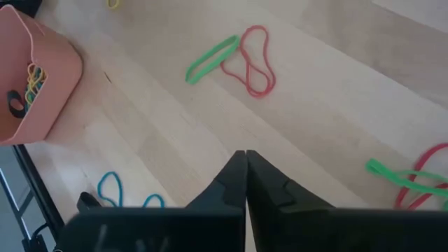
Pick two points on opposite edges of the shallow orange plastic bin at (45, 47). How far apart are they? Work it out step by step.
True size ≈ 18.8 cm
Edges: (40, 24), (40, 140)
Size in pixels = 140 - 24 = 116 px
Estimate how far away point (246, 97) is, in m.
0.24
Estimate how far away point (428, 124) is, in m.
0.17
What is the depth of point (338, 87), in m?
0.21
